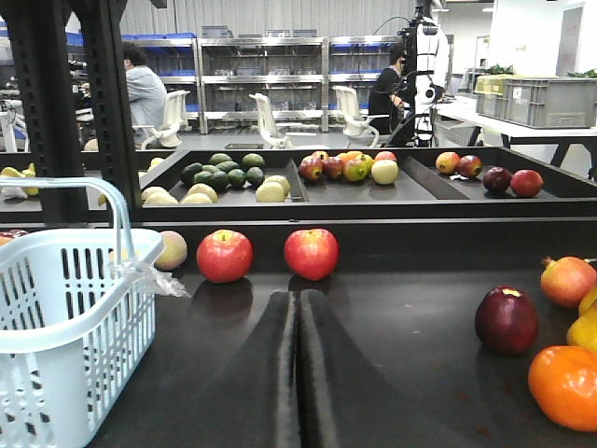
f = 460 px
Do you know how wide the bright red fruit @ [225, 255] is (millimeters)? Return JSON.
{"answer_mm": 98}
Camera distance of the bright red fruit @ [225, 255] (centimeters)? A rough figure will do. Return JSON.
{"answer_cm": 78}
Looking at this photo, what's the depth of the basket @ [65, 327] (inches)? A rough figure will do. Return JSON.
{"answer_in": 15}
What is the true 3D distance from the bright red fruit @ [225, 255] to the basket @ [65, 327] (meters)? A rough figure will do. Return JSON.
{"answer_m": 0.39}
